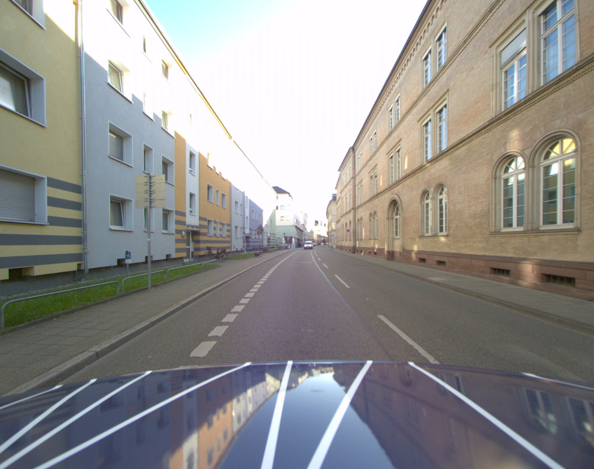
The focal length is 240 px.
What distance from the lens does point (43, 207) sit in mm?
6438

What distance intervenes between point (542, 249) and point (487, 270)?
7.00 ft

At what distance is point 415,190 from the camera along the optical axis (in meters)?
15.0

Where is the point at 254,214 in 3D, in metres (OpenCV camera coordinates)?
(-6.18, -2.89, 33.75)

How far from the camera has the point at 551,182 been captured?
729cm

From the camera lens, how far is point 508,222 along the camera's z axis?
859 centimetres

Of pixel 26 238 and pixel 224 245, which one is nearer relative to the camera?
pixel 26 238

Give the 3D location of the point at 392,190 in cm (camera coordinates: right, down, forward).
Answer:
(744, -342, 1869)

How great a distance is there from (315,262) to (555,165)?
41.8 feet

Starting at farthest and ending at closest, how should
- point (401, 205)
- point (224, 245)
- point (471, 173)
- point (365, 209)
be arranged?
point (365, 209) → point (224, 245) → point (401, 205) → point (471, 173)

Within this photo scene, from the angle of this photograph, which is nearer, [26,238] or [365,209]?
[26,238]

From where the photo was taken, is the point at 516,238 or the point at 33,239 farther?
the point at 516,238

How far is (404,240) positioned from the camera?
16.5 metres

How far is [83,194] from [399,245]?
18596mm

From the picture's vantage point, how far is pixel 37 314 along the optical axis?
14.5 ft

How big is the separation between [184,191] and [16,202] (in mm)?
8758

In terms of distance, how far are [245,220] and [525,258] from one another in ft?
83.9

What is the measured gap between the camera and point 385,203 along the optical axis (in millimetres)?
20203

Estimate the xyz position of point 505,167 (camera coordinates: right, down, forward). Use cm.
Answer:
(738, -236, 866)

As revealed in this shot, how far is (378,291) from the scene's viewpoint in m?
7.97

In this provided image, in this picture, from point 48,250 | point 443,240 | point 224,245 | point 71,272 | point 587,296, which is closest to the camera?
point 587,296

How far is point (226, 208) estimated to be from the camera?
22783 millimetres

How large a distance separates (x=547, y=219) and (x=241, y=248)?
81.3ft
